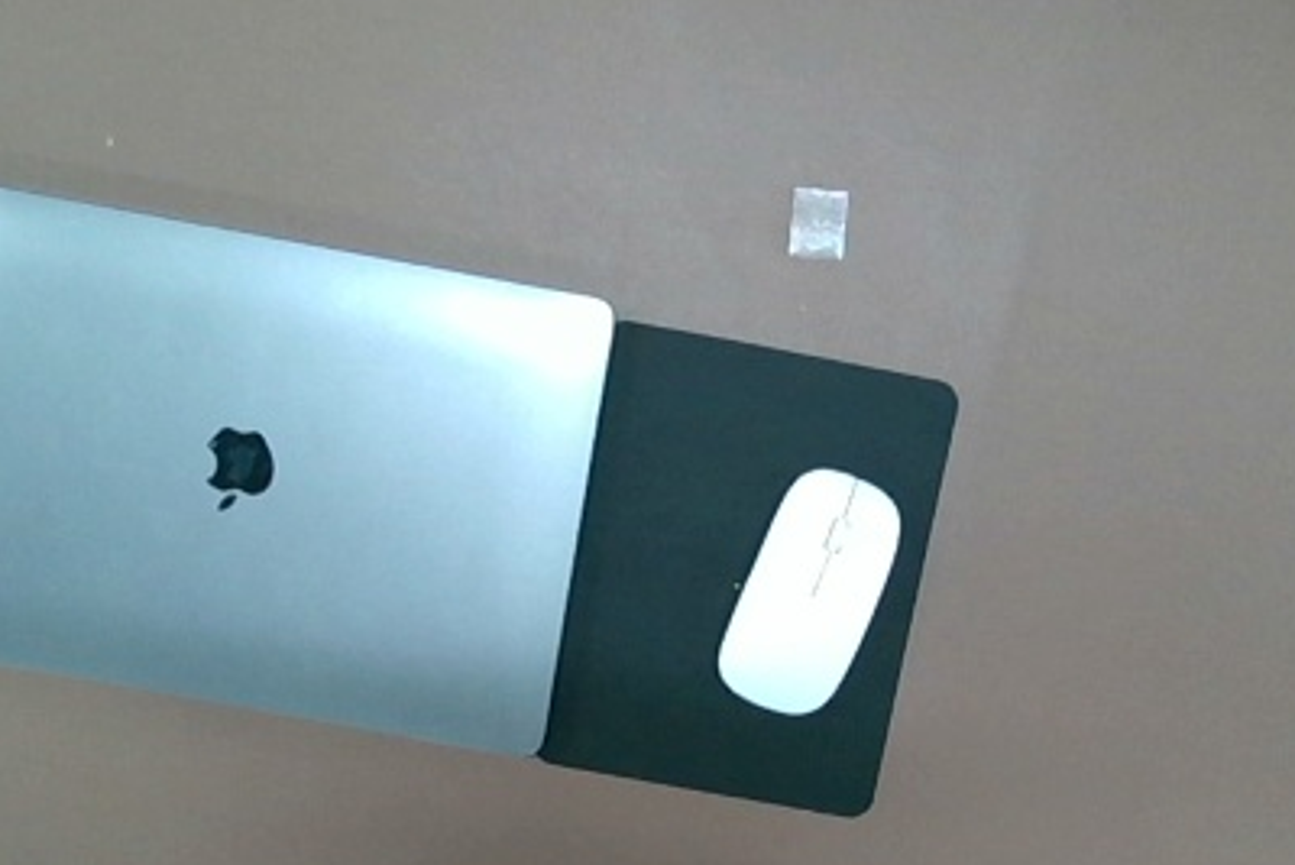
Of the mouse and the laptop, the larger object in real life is the laptop.
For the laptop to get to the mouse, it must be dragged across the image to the right.
